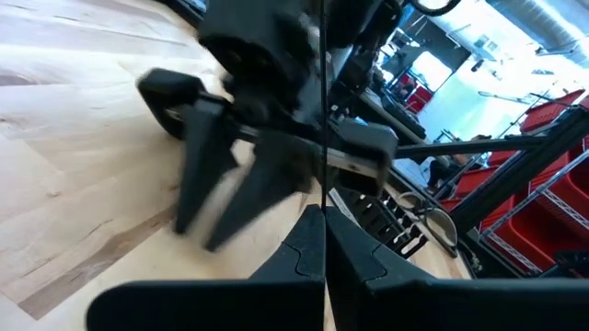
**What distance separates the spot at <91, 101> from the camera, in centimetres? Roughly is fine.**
23

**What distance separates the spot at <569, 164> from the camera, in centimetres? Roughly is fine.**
162

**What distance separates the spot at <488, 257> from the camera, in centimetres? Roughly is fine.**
58

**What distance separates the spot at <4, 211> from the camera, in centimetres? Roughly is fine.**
13

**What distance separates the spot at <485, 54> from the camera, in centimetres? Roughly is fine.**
336

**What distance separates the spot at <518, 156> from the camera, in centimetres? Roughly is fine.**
56

